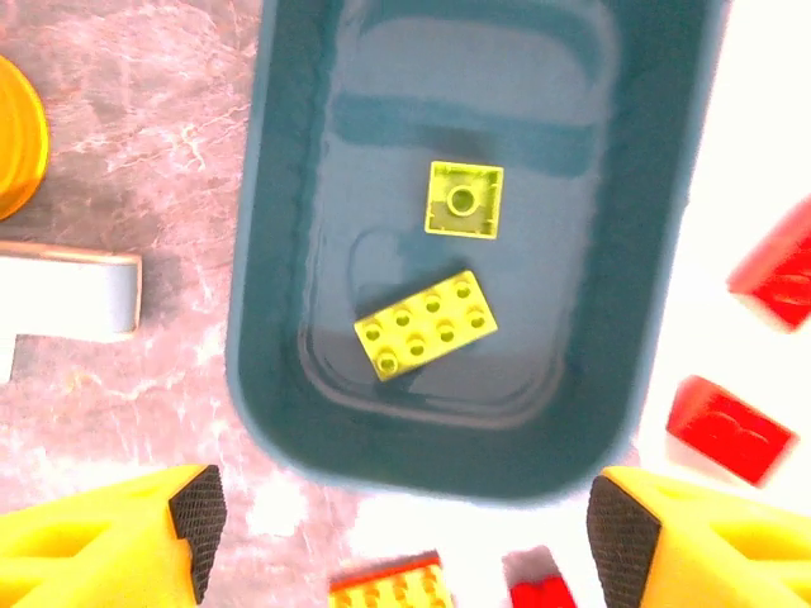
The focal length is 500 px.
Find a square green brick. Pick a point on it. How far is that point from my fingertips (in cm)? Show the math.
Where the fingertips would meet: at (405, 489), depth ≈ 9.4 cm
Square green brick: at (463, 205), depth ≈ 22.8 cm
Forward = object depth − fingertip depth = 22.8 − 9.4 = 13.4 cm
Right of the fingertips ≈ 2.8 cm
Down from the fingertips ≈ -8.0 cm
Total distance = √(forward² + right² + down²) = √(13.4² + 2.8² + (-8.0)²) = 15.9 cm
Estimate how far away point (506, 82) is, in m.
0.240
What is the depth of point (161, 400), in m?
0.268
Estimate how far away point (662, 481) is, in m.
0.082
